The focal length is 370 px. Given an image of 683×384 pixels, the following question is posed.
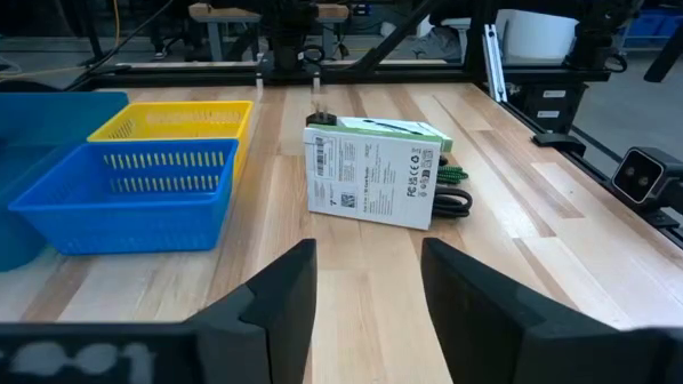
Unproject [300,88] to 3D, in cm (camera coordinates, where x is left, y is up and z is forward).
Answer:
(7.7, 19.6, 69.9)

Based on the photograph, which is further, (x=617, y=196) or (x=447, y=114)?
(x=447, y=114)

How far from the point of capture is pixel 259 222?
1.153 ft

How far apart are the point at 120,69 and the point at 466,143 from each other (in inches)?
27.36

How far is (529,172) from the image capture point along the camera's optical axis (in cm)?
43.9

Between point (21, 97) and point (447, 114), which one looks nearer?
point (21, 97)

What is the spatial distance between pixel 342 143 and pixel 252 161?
0.172 meters

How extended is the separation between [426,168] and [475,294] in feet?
0.807

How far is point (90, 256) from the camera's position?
12.12 inches

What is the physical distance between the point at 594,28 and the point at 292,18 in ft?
1.940

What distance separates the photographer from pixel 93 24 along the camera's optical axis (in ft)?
12.321

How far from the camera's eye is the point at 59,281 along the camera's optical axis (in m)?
0.283

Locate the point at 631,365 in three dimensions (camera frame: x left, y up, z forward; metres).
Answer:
(-0.031, -0.018, 0.039)

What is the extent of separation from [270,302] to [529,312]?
45 millimetres

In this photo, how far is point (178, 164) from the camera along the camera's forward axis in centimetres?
37.2

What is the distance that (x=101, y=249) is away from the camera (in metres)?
0.300

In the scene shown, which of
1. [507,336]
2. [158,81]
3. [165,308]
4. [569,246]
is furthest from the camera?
[158,81]

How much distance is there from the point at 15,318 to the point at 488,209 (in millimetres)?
400

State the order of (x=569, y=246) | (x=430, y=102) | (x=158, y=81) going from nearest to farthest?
(x=569, y=246) < (x=430, y=102) < (x=158, y=81)

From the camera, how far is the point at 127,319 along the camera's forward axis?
0.841 ft

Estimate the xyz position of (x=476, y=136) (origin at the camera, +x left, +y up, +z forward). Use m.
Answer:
(-0.192, 0.079, 0.524)

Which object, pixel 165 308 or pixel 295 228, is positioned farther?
pixel 295 228

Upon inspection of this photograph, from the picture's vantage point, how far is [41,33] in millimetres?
4096
